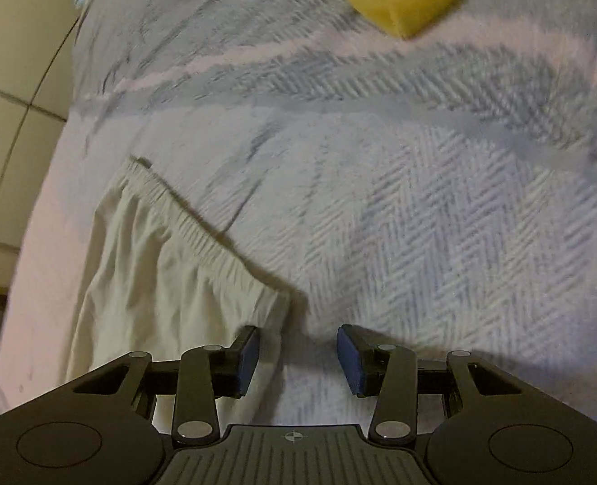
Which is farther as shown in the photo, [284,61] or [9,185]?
[9,185]

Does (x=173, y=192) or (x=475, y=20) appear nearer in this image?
(x=475, y=20)

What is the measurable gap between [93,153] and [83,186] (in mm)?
67

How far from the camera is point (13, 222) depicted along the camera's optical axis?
1340 mm

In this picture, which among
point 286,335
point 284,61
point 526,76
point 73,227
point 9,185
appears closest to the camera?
point 526,76

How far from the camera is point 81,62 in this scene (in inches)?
27.15

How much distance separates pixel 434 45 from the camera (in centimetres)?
15.8

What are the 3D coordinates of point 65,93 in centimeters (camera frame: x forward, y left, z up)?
(131.9, 121.6, 79.6)

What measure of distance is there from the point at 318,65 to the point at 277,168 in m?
0.085

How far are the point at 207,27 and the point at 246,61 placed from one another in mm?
158

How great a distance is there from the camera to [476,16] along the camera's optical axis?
0.456 ft

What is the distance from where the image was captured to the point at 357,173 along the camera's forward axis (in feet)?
0.579

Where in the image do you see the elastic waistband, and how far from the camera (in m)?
(200, 228), 0.241 m

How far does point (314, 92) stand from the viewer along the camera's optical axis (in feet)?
0.703

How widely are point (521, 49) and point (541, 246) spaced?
0.102 meters

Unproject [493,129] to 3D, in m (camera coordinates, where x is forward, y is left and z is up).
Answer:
(0.132, -0.092, 0.053)

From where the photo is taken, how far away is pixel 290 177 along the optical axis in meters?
0.208

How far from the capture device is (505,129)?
5.01 inches
